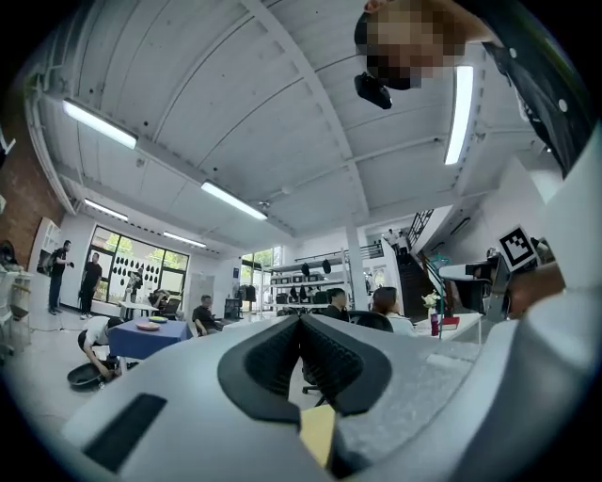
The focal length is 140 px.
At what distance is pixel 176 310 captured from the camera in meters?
2.481

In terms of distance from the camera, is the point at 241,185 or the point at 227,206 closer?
the point at 241,185

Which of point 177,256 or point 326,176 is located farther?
point 177,256

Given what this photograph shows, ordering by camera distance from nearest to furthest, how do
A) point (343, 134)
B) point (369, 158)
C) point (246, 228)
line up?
point (343, 134) → point (369, 158) → point (246, 228)

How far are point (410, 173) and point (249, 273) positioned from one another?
6.162 metres

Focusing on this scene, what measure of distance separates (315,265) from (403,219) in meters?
5.553

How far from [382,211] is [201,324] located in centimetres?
422.0

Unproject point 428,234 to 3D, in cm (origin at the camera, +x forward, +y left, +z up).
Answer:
(400.3, -450.7, 23.1)

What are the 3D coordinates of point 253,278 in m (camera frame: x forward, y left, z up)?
(5.840, 2.003, -1.581)

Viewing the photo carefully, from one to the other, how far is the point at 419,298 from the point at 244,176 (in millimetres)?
6632

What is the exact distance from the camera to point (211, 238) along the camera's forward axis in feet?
12.134

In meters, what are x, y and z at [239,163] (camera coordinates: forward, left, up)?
(1.793, 0.867, 1.117)

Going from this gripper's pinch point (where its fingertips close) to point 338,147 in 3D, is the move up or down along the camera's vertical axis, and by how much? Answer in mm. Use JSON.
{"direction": "up", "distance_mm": 1268}

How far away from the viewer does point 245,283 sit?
5.570 meters

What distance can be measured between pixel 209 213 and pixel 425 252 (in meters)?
8.003

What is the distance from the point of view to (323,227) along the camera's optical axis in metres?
3.470

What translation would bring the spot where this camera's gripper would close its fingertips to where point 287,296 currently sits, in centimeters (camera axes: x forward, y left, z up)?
(308.6, 30.8, -122.7)

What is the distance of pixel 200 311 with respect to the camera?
2245 mm

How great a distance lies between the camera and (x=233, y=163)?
1783 millimetres

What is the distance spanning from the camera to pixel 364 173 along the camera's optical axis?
2.009 metres

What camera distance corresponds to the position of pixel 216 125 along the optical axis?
123.8 centimetres

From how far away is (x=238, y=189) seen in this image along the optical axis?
2.301m

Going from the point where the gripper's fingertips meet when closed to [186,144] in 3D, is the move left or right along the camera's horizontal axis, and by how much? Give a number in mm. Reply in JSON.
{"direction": "left", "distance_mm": 1504}

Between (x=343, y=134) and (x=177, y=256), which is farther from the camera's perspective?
(x=177, y=256)

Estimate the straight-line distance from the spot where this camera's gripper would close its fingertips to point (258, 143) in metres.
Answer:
1.996

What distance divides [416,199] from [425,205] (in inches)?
9.47

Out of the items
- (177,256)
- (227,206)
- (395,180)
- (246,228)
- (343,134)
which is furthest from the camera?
(177,256)
